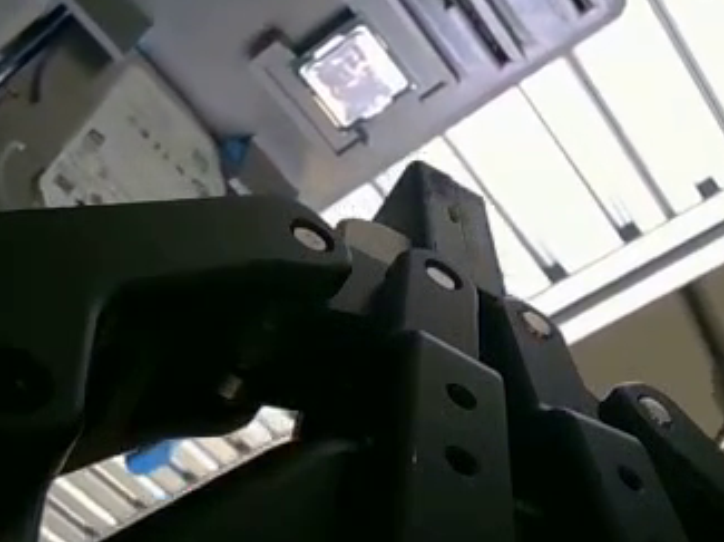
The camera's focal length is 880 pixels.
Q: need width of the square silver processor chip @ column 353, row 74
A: 3.4 cm
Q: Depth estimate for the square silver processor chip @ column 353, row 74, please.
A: 35.0 cm
